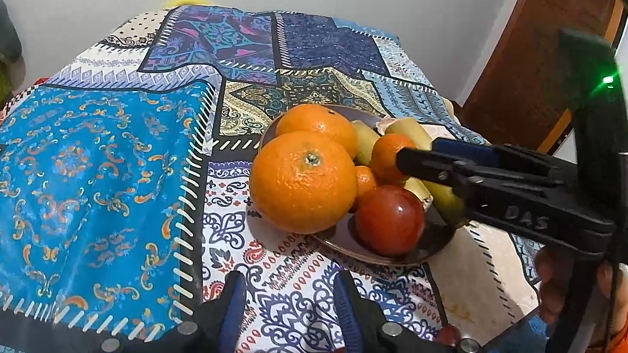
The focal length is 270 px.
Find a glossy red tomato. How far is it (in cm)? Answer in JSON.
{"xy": [390, 217], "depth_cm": 16.0}
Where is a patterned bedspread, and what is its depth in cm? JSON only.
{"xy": [103, 211], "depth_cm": 15.3}
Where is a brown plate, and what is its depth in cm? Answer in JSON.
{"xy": [339, 236], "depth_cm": 18.1}
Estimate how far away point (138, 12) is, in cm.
77.6
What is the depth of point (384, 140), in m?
0.180
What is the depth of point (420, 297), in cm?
17.3
